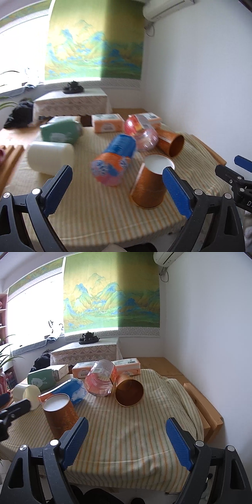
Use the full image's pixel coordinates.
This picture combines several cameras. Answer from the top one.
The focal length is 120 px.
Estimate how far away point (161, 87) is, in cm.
137.6
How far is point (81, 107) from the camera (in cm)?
104.3
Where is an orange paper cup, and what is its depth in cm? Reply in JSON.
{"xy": [148, 186], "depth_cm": 16.4}
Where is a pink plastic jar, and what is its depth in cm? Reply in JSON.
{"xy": [141, 133], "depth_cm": 31.7}
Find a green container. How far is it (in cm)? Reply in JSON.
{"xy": [61, 132], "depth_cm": 29.8}
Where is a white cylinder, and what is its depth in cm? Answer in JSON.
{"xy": [50, 157], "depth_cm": 19.8}
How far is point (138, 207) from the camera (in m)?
0.186
